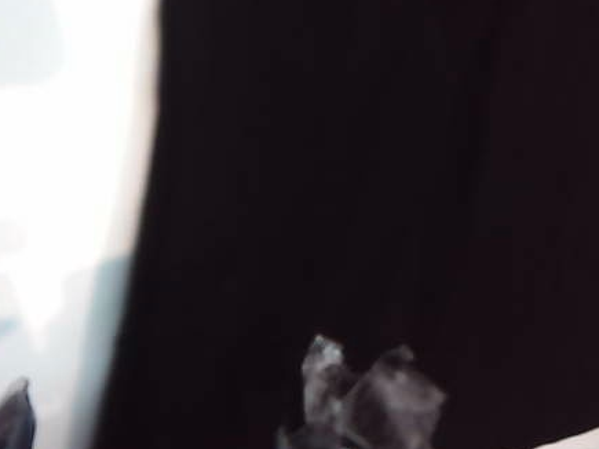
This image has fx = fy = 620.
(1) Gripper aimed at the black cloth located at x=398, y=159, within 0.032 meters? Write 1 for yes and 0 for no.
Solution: 0
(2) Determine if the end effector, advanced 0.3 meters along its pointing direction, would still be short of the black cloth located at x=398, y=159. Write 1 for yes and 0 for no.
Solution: 0
